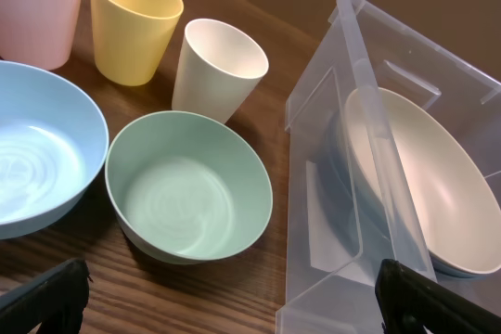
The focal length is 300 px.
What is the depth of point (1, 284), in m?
0.17
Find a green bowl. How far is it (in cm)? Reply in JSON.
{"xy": [187, 200], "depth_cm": 24.3}
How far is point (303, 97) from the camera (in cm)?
33.0
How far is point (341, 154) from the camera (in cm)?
21.8
